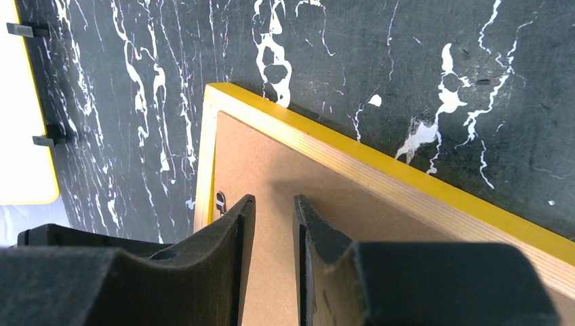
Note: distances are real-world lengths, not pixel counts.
The point at (493, 249) and the point at (552, 172) sit about 9.9 centimeters from each other.
Of the point at (493, 249) and the point at (78, 46), the lower depth value goes to the point at (493, 249).
The point at (58, 30) is more remote from the camera than the point at (492, 121) by 24.9 centimeters.
The distance from the camera to the point at (345, 83) exceeds that to the point at (548, 197) by 3.8 centimeters.
